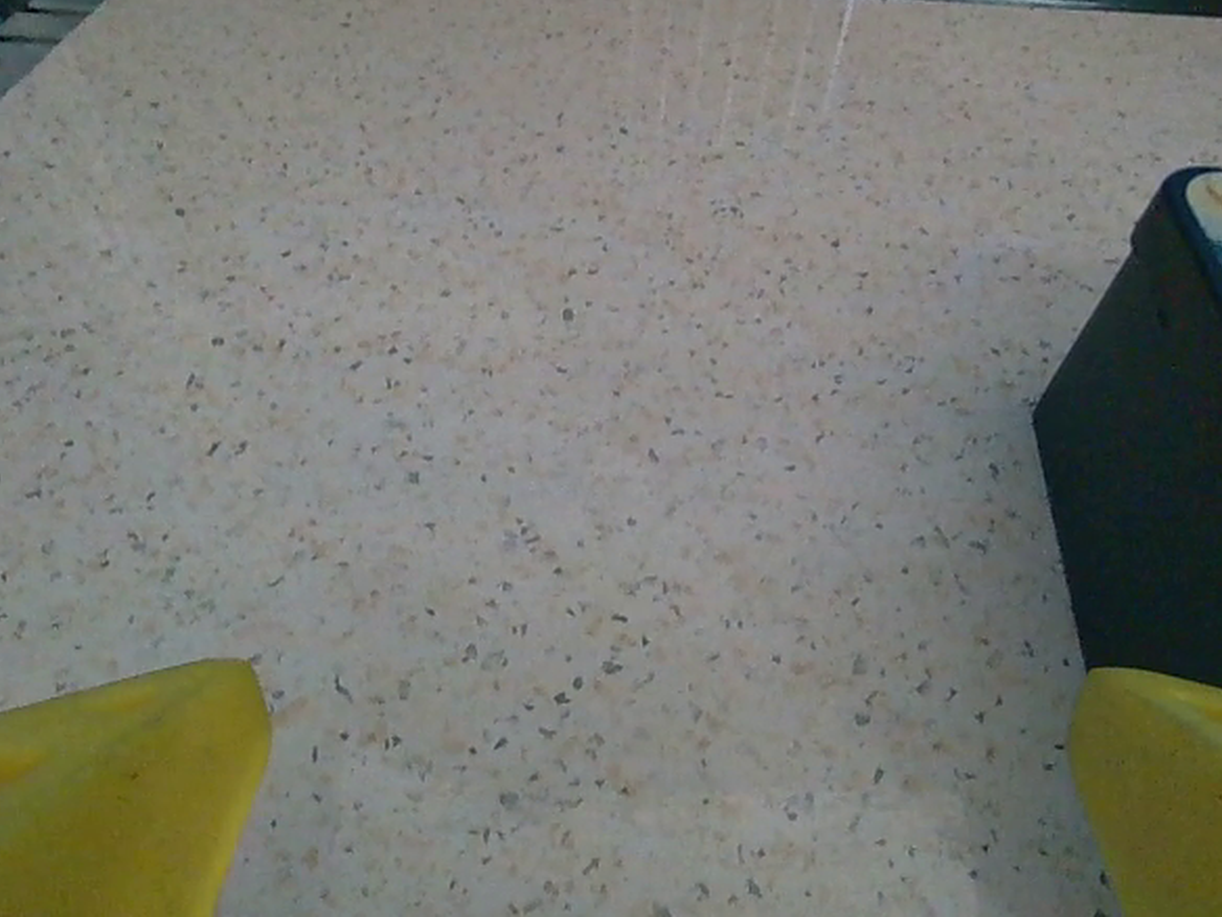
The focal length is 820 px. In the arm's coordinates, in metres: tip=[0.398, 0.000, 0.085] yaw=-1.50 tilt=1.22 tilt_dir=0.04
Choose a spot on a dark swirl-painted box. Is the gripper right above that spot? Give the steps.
Dark swirl-painted box: pixel (1181, 409)
Where the gripper would land: (633, 875)
Error right in the image ≈ 0.101 m
Error up in the image ≈ 0.069 m
Image right, in the arm's axes = (cos(yaw), sin(yaw)) = (cos(-1.50), sin(-1.50)) = (0.071, -0.997)
Image up, in the arm's axes = (-sin(yaw), cos(yaw)) = (0.997, 0.071)
Move = error right × image right + error up × image up = 0.101 × (0.071, -0.997) + 0.069 × (0.997, 0.071) = (0.076, -0.096) m
Target = tip + move = (0.398, 0.000) + (0.076, -0.096) = (0.474, -0.096) m
Distance to move = √(0.076² + (-0.096)²) = 0.122 m
Lined up (within 0.02 m)? 0.122 ≥ 0.02, so no
